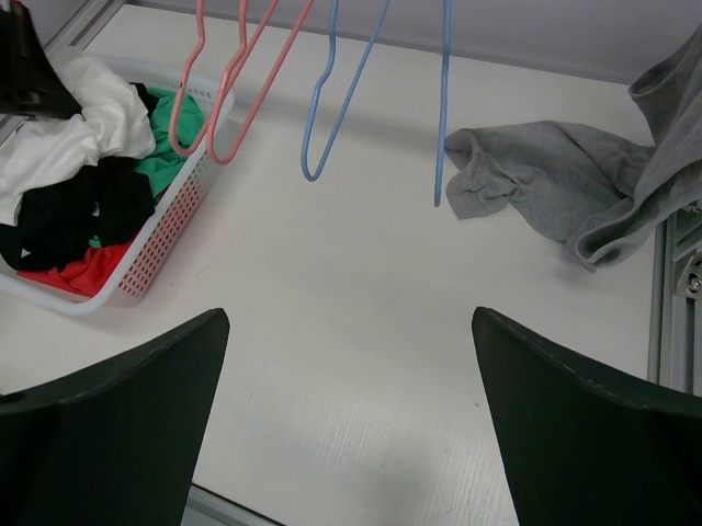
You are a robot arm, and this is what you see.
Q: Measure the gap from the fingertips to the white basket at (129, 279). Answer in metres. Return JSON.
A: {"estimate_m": 0.437}
